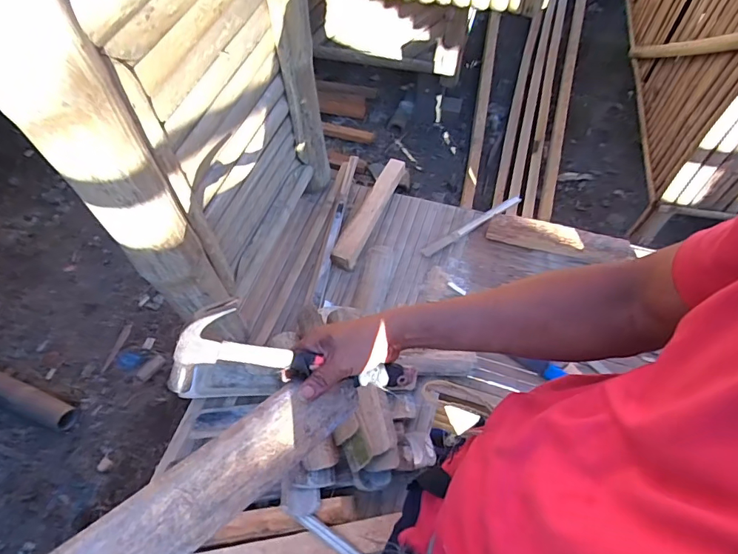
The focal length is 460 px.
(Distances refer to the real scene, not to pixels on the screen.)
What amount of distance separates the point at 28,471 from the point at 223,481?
5.701 ft

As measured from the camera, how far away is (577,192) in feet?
7.790

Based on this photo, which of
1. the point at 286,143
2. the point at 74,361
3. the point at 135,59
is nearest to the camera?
the point at 135,59

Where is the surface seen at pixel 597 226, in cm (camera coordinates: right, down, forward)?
(113.6, -25.2, 229.3)

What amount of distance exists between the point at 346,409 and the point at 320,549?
428 millimetres

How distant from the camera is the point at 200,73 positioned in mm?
653

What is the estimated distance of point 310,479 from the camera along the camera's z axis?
31.68 inches

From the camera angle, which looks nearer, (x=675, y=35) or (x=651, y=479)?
(x=651, y=479)

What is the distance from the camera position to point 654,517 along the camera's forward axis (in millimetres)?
227

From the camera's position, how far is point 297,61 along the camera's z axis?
0.881 metres

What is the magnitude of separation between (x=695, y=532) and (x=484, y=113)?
8.410 feet

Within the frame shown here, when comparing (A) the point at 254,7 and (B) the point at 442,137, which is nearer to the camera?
(A) the point at 254,7

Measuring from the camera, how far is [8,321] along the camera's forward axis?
79.51 inches

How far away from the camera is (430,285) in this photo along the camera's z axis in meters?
1.087

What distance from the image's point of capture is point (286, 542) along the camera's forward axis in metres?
0.796

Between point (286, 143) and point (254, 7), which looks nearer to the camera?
point (254, 7)

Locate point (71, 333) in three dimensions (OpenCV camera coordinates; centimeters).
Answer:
(-127.0, 24.1, 196.9)

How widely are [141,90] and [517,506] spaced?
57.5 cm

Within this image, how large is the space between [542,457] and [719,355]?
135 millimetres

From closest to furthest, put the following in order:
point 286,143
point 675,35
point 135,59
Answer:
point 135,59
point 286,143
point 675,35

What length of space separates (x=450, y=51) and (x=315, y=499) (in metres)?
2.109

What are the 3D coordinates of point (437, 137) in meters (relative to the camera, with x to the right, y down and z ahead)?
(0.393, -0.806, 2.663)

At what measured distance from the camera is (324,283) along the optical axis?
1077mm
